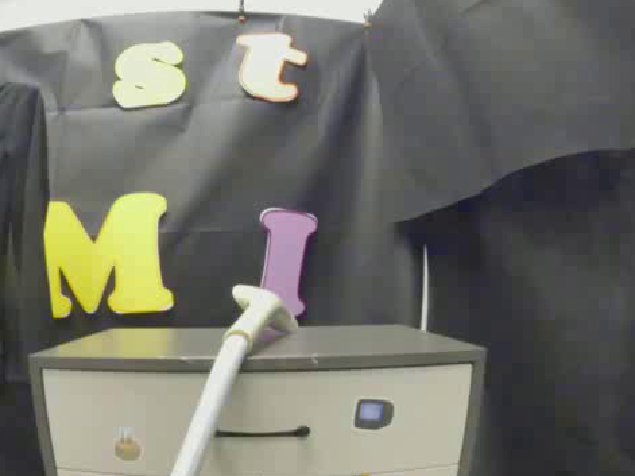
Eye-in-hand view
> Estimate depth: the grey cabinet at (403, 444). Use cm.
42.9cm
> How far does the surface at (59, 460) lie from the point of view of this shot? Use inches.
14.6in
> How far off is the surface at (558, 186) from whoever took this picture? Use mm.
582mm
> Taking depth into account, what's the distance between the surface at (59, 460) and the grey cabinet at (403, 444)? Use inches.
15.9in
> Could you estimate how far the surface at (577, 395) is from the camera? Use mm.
500mm
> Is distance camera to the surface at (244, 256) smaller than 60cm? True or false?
false
